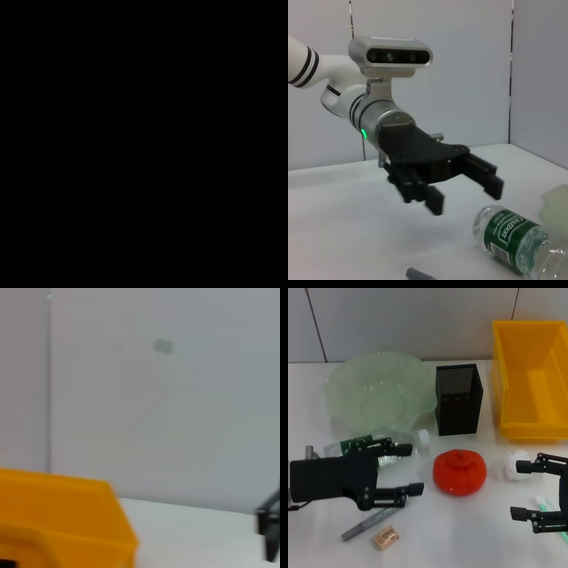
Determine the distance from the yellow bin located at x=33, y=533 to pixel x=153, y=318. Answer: The 3D distance between the yellow bin located at x=33, y=533 and pixel x=153, y=318 comes to 19.6 inches.
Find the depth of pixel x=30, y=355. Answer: The camera is separated from pixel x=30, y=355 by 30.7 inches.
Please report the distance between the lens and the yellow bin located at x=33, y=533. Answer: Along the camera's viewing axis, the yellow bin located at x=33, y=533 is 14.6 inches out.
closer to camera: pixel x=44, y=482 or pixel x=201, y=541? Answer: Of pixel x=44, y=482 and pixel x=201, y=541, the shallower in depth is pixel x=44, y=482.
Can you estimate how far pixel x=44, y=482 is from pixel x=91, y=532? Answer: The distance of pixel x=91, y=532 from pixel x=44, y=482 is about 2.8 inches.
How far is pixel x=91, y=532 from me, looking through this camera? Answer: Along the camera's viewing axis, pixel x=91, y=532 is 19.7 inches out.
